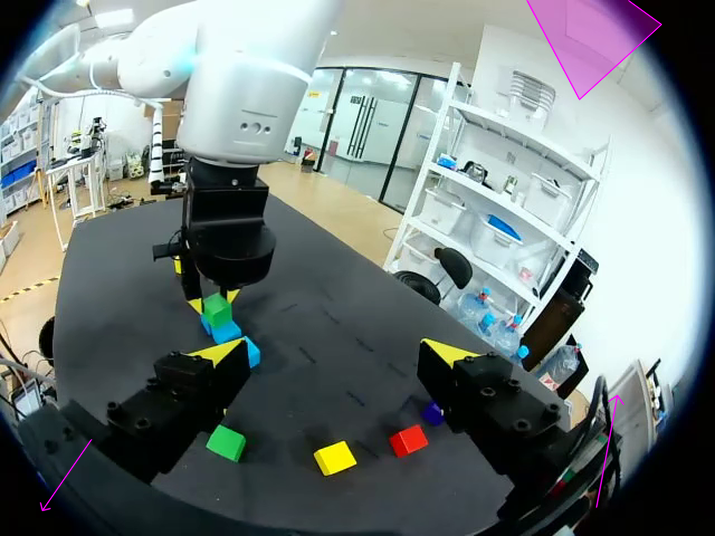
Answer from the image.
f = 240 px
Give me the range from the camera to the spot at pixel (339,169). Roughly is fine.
388 centimeters

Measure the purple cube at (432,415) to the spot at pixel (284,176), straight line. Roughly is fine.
380 centimeters

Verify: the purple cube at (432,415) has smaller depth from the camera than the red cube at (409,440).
No

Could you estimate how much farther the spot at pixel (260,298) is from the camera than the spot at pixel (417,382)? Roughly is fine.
6 centimeters

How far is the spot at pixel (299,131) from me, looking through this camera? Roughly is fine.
414 centimeters

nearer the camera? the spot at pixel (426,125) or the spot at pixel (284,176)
The spot at pixel (426,125)

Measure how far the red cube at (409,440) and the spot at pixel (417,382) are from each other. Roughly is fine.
12 centimeters

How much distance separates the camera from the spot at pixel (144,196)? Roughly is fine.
196 centimeters

